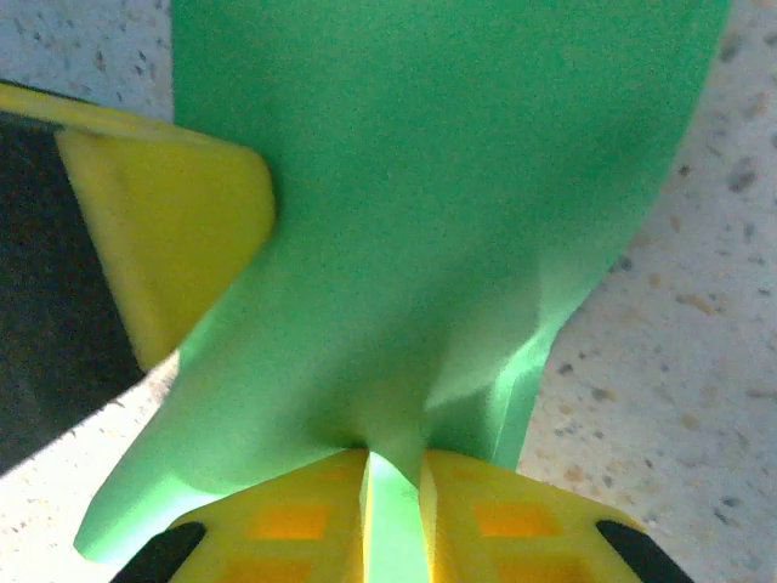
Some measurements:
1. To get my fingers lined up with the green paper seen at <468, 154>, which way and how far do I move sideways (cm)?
1.1 cm right
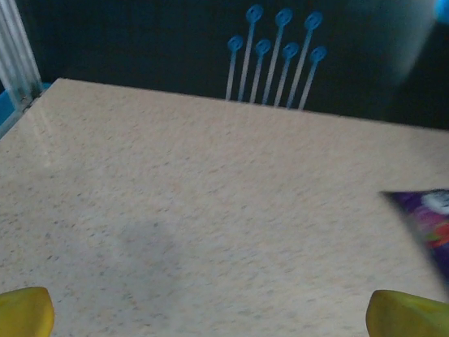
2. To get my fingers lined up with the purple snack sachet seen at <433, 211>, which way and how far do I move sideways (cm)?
23.3 cm right
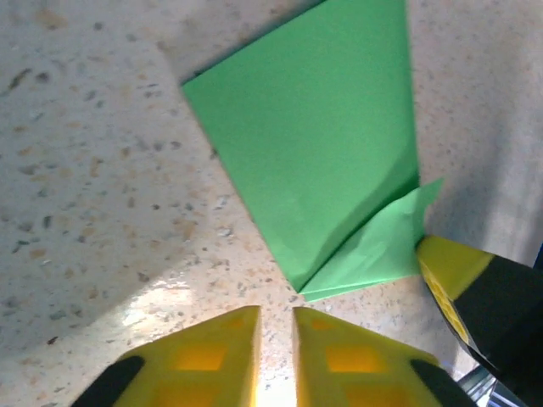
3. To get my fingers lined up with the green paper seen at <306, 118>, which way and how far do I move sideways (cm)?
1.0 cm right
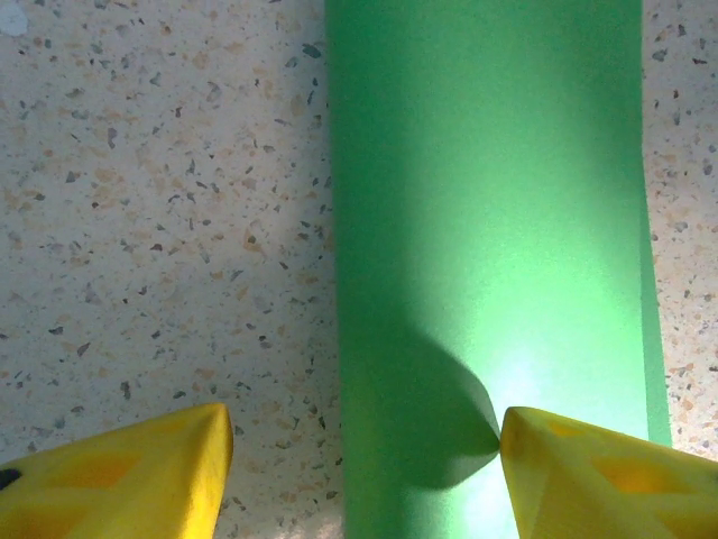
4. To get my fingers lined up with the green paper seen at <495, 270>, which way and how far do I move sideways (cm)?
3.1 cm right
